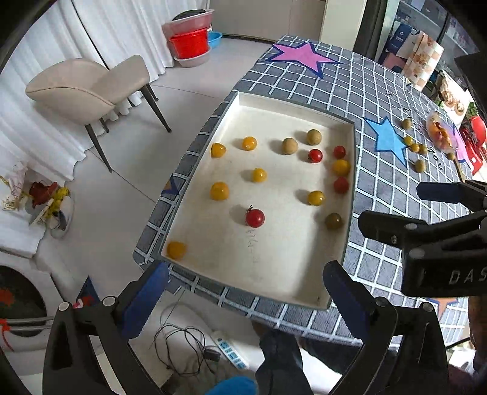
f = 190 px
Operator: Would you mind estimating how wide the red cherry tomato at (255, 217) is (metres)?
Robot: 0.025 metres
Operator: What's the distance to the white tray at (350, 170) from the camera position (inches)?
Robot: 9.4 inches
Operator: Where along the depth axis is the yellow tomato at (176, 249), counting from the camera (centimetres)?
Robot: 21.8 centimetres
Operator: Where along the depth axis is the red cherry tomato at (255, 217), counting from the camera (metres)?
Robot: 0.223 metres
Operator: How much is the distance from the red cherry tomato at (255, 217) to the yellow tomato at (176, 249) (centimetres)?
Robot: 10.6 centimetres
